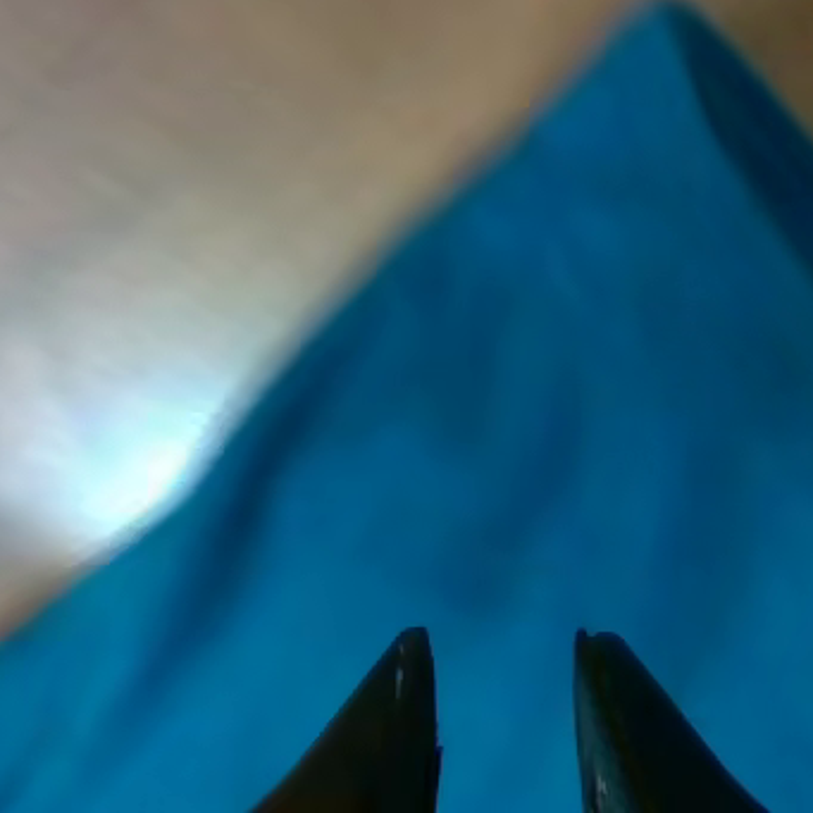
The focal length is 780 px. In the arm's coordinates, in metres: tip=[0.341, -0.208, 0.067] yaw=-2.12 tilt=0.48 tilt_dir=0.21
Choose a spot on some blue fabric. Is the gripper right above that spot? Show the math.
Blue fabric: at (649, 420)
Where the gripper would land: (642, 518)
Gap right in the picture ≈ 0.001 m
Gap up in the picture ≈ 0.022 m
Picture right, in the arm's axes = (cos(yaw), sin(yaw)) = (cos(-2.12), sin(-2.12)) = (-0.522, -0.853)
Picture up, in the arm's axes = (-sin(yaw), cos(yaw)) = (0.853, -0.522)
Move = gap right · picture right + gap up · picture up = 0.001 · (-0.522, -0.853) + 0.022 · (0.853, -0.522) = (0.018, -0.012) m
Target = tip + move = (0.341, -0.208) + (0.018, -0.012) = (0.359, -0.220) m
Length of the move = √(0.018² + (-0.012)²) = 0.022 m
Lined up (within 0.02 m)? 0.022 ≥ 0.02, so no
